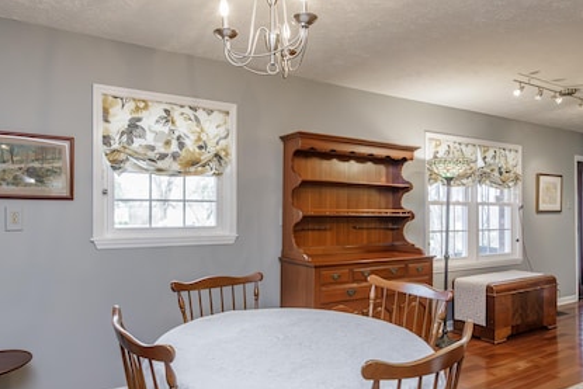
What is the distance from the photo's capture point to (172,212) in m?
3.17

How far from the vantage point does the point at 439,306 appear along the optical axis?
218cm

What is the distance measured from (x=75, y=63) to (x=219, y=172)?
3.95 ft

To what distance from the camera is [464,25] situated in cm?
283

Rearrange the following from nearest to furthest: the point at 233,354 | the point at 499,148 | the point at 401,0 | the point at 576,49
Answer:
the point at 233,354 < the point at 401,0 < the point at 576,49 < the point at 499,148

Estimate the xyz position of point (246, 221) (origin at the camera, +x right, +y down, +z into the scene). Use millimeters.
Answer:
(-364, 215, 3457)

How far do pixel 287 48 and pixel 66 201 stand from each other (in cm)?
183

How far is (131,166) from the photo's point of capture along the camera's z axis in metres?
2.96

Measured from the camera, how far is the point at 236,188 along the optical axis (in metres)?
3.41

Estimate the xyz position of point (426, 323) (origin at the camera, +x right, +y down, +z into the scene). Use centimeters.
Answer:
(70, 68, 232)

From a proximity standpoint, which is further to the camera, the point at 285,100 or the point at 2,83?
the point at 285,100

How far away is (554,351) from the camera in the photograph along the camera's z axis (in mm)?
4078

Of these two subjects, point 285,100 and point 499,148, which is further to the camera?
point 499,148

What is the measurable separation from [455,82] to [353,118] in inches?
37.1

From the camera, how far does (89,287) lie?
278 cm

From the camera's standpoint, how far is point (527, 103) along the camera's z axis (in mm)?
4787

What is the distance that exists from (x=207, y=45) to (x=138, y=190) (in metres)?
1.12

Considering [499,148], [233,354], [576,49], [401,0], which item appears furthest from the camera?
[499,148]

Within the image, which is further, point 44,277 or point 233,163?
point 233,163

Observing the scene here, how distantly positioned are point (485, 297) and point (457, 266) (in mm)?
649

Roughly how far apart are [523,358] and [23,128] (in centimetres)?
427

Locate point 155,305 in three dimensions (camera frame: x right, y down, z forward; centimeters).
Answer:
(-96, 78, 301)

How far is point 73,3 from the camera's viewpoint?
2416 mm
